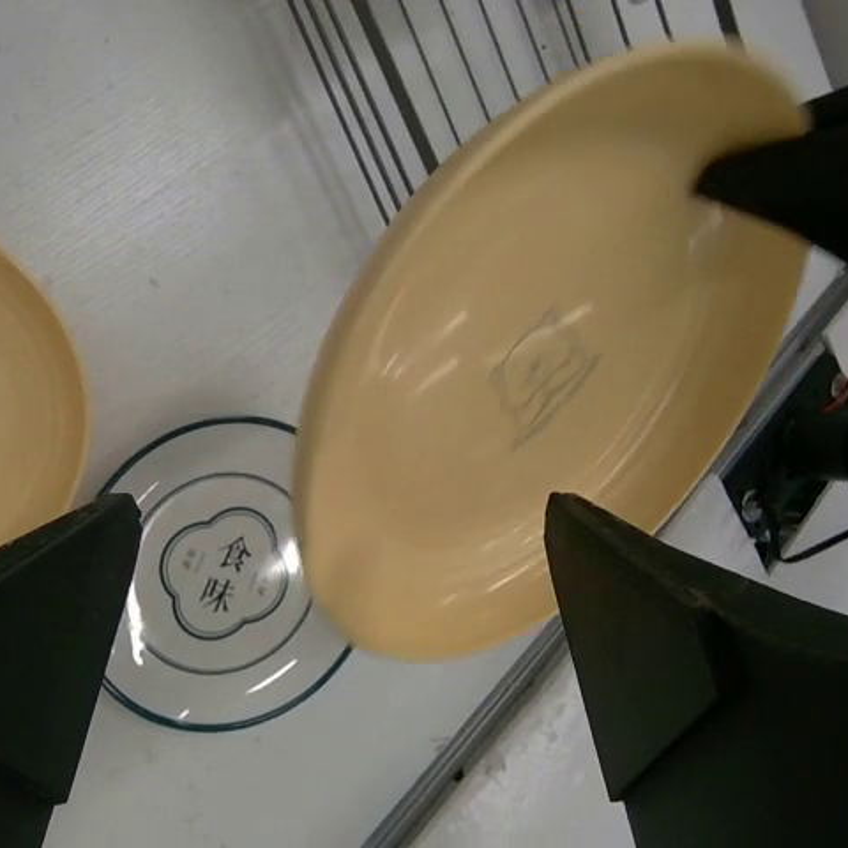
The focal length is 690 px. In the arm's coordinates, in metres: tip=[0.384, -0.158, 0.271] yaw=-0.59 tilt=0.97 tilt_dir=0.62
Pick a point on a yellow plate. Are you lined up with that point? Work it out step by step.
Yellow plate: pixel (560, 325)
Spot straight below the gripper: (304, 501)
Error right in the picture ≈ 0.093 m
Error up in the picture ≈ 0.049 m
Picture right, in the arm's axes = (cos(yaw), sin(yaw)) = (cos(-0.59), sin(-0.59)) = (0.831, -0.556)
Picture up, in the arm's axes = (-sin(yaw), cos(yaw)) = (0.556, 0.831)
Move = error right × picture right + error up × picture up = 0.093 × (0.831, -0.556) + 0.049 × (0.556, 0.831) = (0.105, -0.011) m
Goal = tip + move = (0.384, -0.158) + (0.105, -0.011) = (0.489, -0.169) m
Distance to move = √(0.105² + (-0.011)²) = 0.106 m
Lined up (within 0.02 m)? 0.106 ≥ 0.02, so no
